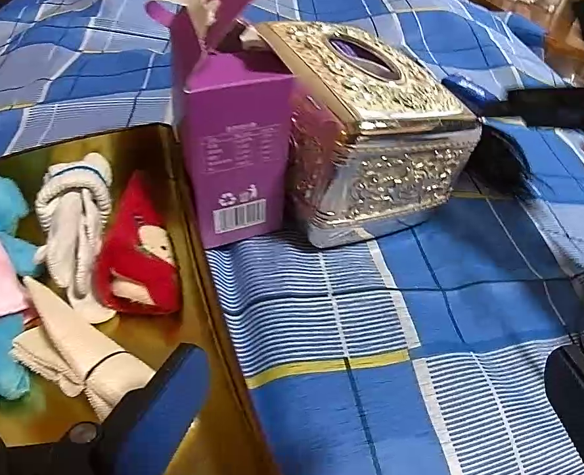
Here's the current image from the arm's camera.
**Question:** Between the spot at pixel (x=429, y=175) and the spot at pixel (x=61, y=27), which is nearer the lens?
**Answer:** The spot at pixel (x=429, y=175) is the nearer one.

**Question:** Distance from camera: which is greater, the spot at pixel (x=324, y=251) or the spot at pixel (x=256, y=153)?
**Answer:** The spot at pixel (x=324, y=251) is more distant.

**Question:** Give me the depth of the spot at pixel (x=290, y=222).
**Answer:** Approximately 28.8 cm.

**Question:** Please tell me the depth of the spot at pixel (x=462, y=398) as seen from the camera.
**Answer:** The spot at pixel (x=462, y=398) sits about 20.4 cm away.

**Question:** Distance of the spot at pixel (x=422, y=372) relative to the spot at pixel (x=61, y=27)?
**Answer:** Straight line: 66.3 cm.

